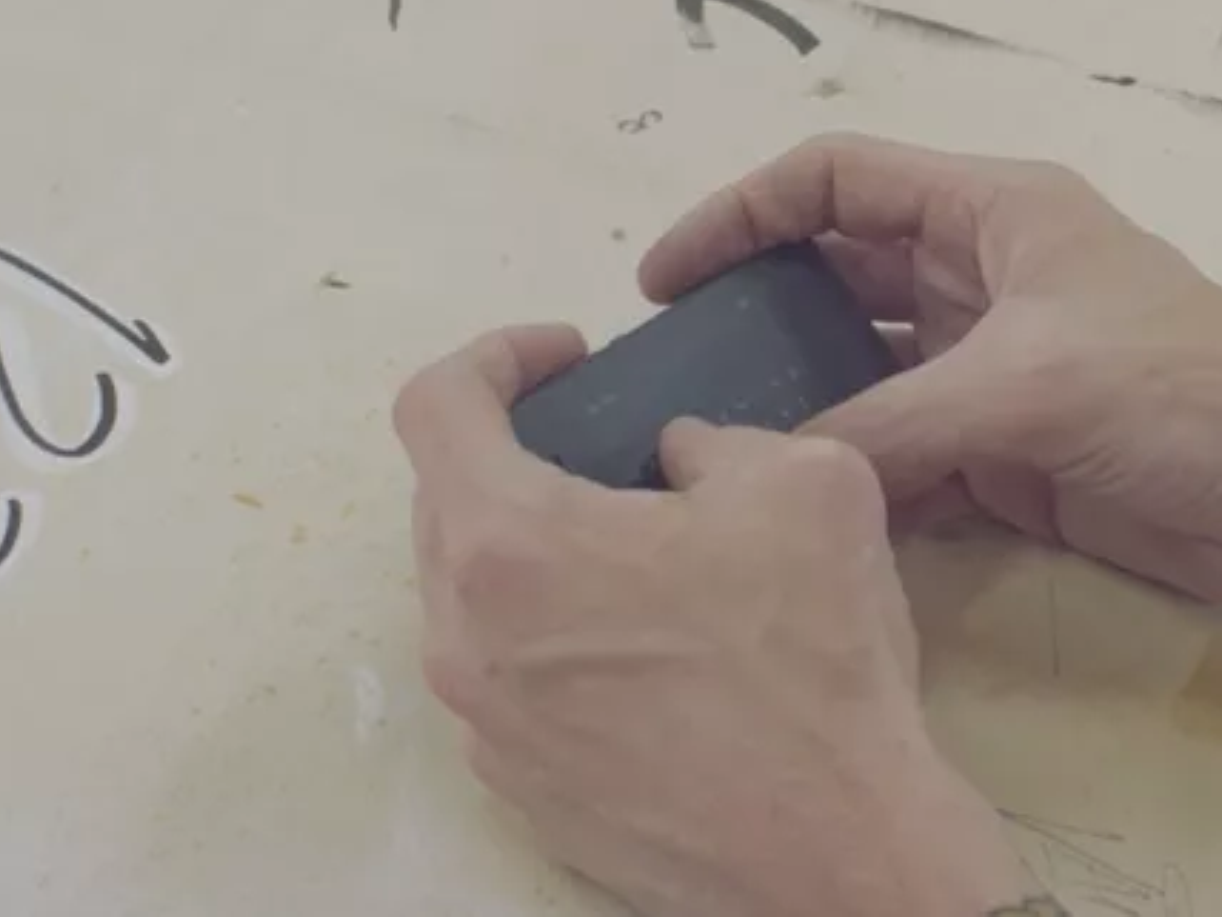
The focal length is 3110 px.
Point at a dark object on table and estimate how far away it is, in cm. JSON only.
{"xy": [709, 369], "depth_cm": 73.1}
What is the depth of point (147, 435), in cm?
78.2
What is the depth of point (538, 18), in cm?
88.3
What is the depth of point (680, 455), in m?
0.71
